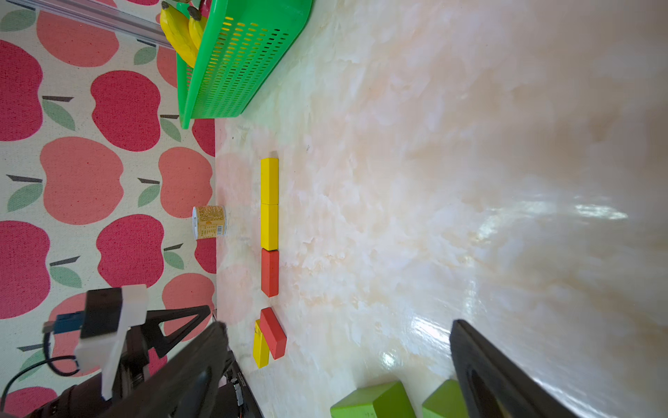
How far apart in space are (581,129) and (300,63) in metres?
0.259

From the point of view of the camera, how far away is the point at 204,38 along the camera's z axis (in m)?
0.222

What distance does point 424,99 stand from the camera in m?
0.151

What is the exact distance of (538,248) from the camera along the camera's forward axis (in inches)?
4.23

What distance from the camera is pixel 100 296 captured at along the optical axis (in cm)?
22.5

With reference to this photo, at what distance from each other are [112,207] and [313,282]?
0.635 metres

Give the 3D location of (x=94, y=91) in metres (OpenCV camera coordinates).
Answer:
(-0.573, -0.249, 0.558)

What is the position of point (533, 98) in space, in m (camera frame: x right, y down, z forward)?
(0.093, -0.045, 0.108)

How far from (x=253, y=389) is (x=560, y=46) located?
0.572 metres

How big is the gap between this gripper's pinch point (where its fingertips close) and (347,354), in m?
0.145

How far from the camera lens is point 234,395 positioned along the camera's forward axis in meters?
0.464

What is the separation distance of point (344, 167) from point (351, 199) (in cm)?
2.9

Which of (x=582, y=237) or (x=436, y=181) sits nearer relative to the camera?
(x=582, y=237)

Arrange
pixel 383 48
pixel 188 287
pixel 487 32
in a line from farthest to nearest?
1. pixel 188 287
2. pixel 383 48
3. pixel 487 32

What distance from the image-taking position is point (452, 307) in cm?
13.9

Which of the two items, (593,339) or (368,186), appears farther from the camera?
(368,186)

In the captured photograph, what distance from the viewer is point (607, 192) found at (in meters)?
0.091

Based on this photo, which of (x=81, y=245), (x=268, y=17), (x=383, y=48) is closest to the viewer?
(x=383, y=48)

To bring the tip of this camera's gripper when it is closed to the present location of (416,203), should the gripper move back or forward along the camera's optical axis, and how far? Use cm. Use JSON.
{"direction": "forward", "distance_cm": 6.1}

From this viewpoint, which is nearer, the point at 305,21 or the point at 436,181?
the point at 436,181

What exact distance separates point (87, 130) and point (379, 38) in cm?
72.9

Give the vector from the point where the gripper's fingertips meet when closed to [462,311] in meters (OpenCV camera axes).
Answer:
(0.074, 0.007, 0.039)

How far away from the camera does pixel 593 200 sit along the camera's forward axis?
0.308 ft

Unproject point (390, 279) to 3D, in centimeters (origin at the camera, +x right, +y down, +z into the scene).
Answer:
(4.2, 5.3, 17.5)

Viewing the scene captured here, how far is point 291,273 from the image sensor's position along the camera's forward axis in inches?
11.98

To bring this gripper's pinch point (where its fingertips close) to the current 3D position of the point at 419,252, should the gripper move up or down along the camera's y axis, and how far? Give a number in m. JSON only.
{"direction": "up", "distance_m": 0.021}

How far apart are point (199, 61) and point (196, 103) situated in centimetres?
12.5
